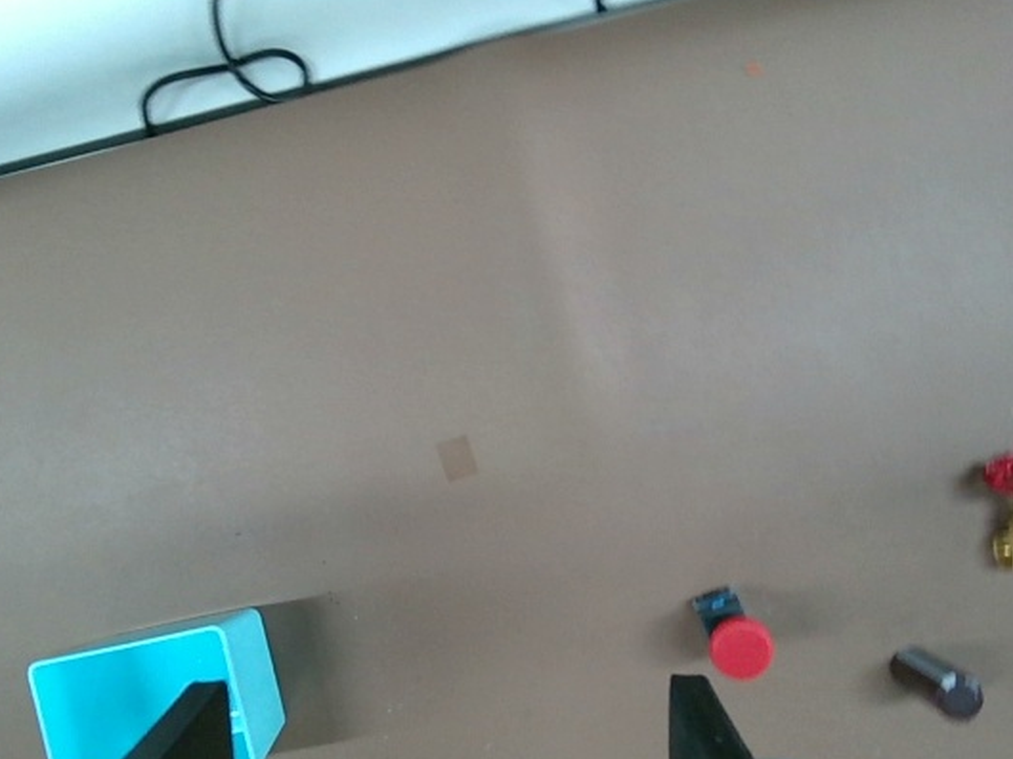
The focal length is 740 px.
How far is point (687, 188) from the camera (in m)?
0.52
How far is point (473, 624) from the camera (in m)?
0.54
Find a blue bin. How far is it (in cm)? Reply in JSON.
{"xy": [98, 694], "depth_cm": 54.9}
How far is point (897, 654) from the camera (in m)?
0.51
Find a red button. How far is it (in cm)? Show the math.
Position in the image: (744, 647)
Opposite edges: (710, 649), (773, 649)
Size in the image = 773 - 710 = 63 px
True size: about 3.8 cm
Distance = focal length * true size / size in the image = 740 * 3.8 / 63 = 44.6 cm
